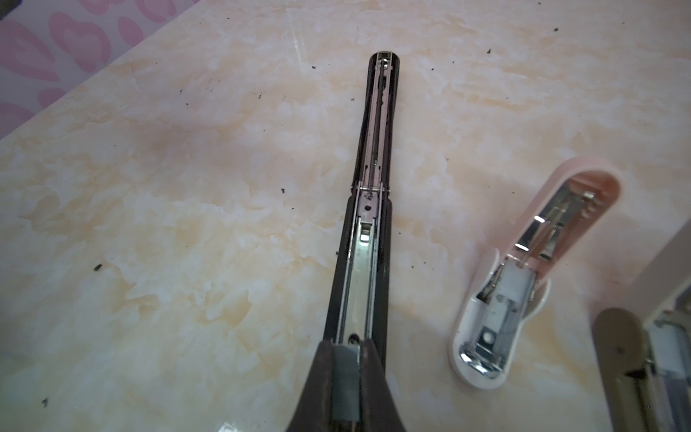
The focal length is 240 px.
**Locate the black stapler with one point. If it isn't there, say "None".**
x=373, y=157

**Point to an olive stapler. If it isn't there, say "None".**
x=628, y=373

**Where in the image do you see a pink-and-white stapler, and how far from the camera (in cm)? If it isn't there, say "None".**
x=524, y=262, 12.6 centimetres

